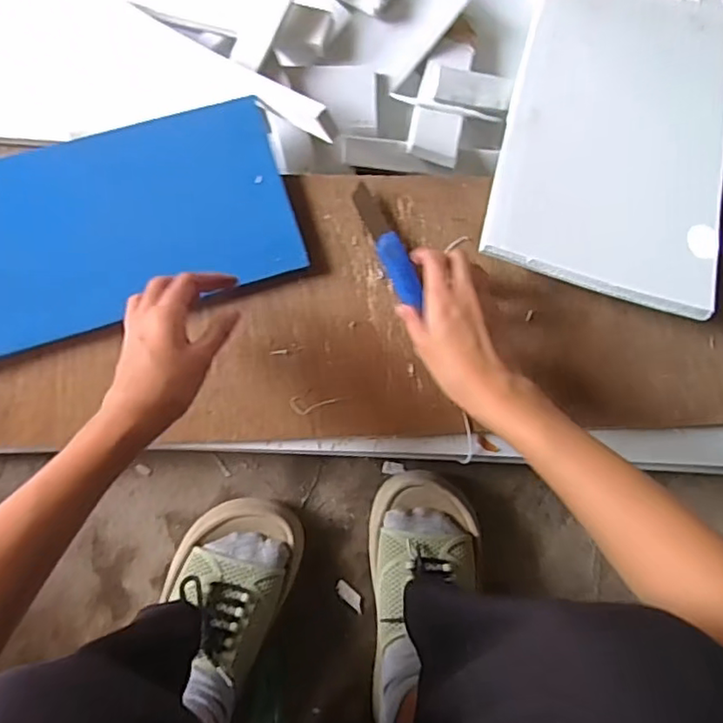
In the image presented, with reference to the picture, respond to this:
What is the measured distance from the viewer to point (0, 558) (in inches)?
11.63

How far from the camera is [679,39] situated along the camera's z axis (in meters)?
0.590

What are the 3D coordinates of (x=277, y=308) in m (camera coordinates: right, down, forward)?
(-0.070, -0.045, 0.515)

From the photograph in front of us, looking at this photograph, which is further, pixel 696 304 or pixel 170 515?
pixel 170 515

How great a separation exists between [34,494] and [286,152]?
358 mm

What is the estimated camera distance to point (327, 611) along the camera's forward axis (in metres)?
0.586

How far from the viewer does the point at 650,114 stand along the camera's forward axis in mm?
558

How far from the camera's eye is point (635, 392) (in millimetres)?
534

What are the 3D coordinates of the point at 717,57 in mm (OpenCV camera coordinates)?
(353, -301, 580)

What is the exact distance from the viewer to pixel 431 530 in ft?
1.830

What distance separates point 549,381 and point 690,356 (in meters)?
0.127

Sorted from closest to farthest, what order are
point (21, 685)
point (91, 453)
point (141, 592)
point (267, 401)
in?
1. point (21, 685)
2. point (91, 453)
3. point (267, 401)
4. point (141, 592)

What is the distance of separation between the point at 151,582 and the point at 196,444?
159 mm

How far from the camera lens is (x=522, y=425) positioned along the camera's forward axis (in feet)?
1.301

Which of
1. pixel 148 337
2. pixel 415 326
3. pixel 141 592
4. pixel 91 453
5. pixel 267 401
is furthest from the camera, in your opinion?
pixel 141 592

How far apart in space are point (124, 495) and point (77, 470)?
0.859 ft

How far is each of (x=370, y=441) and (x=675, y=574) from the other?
0.261m

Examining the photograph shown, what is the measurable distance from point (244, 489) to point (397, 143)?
353 millimetres

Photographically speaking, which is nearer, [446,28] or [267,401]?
[267,401]

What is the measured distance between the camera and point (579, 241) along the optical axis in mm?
501

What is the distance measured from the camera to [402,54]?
0.577m

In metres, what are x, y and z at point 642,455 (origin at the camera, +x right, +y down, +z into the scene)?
(0.264, 0.088, 0.566)

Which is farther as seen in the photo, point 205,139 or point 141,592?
point 141,592
